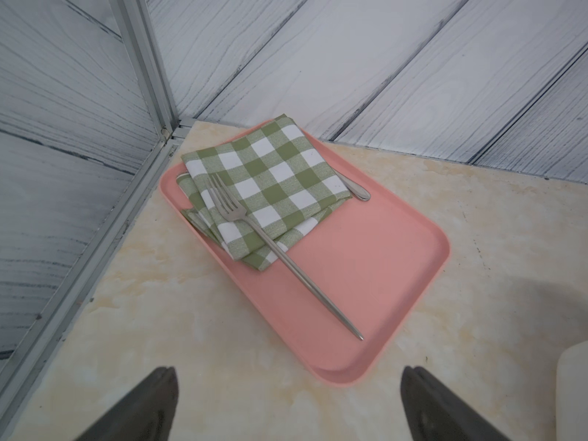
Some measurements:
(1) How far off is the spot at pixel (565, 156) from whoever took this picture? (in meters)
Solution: approximately 0.406 m
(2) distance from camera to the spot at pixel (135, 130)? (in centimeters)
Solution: approximately 36.5 cm
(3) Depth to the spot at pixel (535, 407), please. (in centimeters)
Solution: approximately 21.3 cm
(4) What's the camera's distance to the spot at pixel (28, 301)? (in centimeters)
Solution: approximately 24.0 cm
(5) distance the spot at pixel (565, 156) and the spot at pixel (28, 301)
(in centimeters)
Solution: approximately 73.3 cm
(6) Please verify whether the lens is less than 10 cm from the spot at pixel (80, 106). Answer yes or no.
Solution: no
